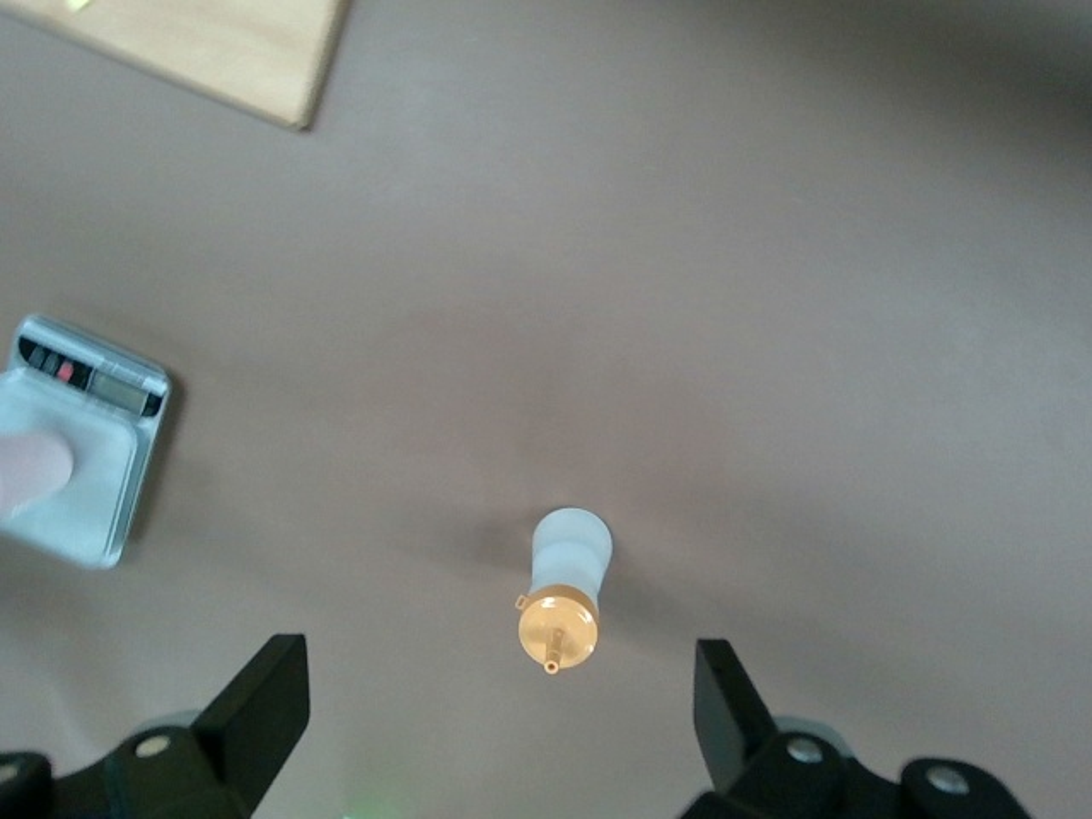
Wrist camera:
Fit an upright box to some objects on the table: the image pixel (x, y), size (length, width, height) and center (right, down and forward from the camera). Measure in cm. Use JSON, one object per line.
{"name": "white bottle with orange cap", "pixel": [572, 548], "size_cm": [6.3, 5.4, 17.9], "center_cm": [1.6, 12.6, 50.2]}

